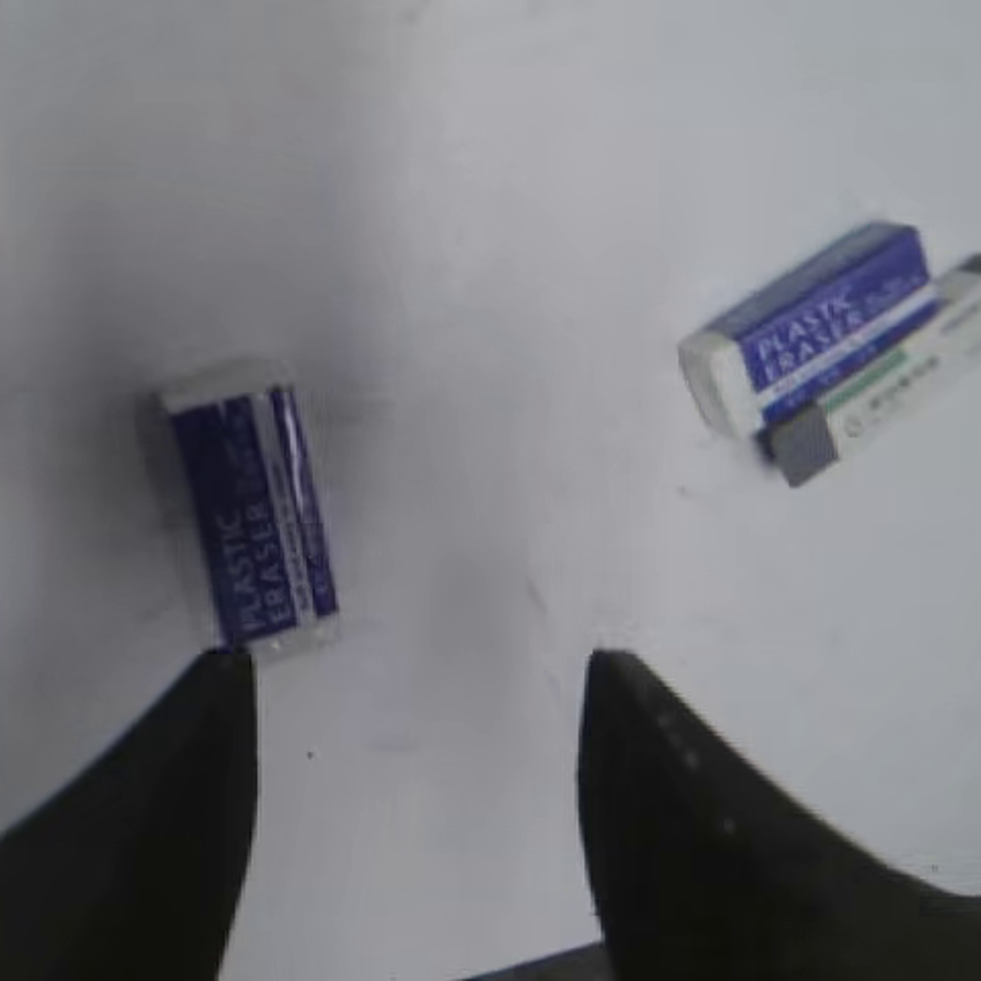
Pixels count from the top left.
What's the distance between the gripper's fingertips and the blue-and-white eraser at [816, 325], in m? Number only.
0.12
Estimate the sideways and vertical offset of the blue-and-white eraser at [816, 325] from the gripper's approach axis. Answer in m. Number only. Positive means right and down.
[0.07, -0.03]
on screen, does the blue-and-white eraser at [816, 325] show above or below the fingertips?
above
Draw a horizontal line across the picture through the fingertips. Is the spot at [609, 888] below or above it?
below
